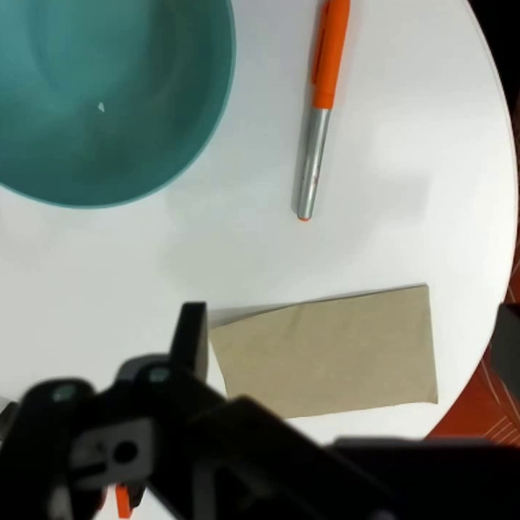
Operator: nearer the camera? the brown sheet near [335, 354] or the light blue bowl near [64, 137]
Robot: the light blue bowl
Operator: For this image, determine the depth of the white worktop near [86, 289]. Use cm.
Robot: 40.0 cm
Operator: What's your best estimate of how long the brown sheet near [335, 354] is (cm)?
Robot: 16.9 cm
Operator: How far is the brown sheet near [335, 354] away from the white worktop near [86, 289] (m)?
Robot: 0.199 m
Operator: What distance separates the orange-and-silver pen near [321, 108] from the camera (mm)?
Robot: 327 mm
